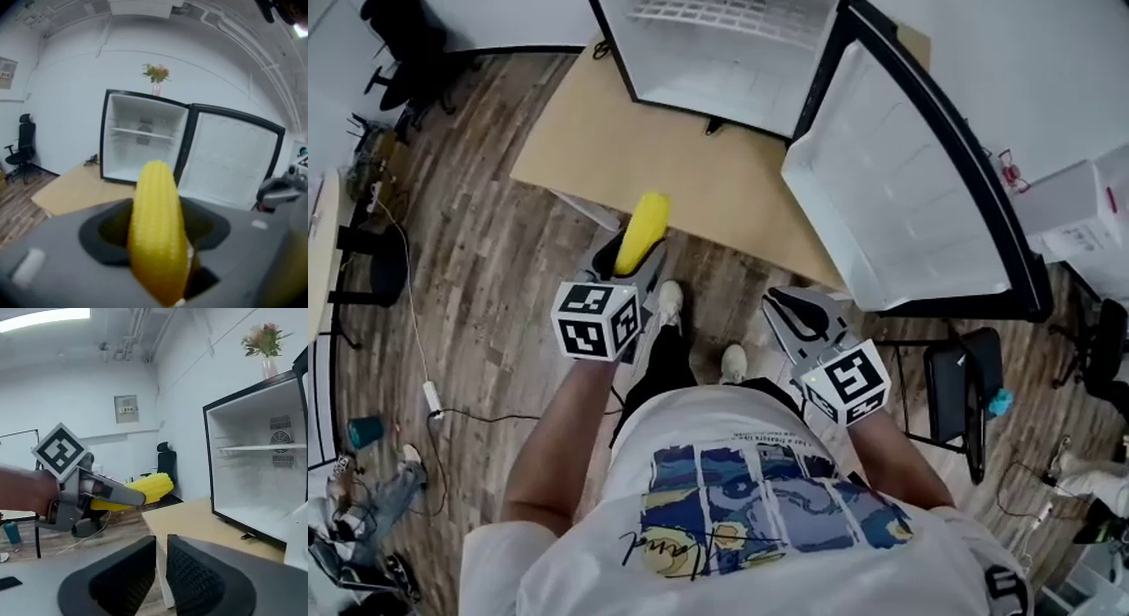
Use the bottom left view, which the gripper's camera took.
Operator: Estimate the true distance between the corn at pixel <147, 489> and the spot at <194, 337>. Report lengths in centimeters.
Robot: 215 centimeters
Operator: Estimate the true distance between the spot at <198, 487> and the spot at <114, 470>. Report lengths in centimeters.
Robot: 164 centimeters
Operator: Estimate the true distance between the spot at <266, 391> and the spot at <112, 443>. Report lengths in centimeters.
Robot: 282 centimeters
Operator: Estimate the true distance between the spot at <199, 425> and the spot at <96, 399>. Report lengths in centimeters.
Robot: 204 centimeters
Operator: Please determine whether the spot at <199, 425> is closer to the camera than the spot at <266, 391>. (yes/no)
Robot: no
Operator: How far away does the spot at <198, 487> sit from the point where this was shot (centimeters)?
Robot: 210 centimeters
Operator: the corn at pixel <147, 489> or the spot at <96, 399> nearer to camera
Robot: the corn at pixel <147, 489>
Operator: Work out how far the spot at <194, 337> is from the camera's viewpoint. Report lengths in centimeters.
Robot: 159 centimeters
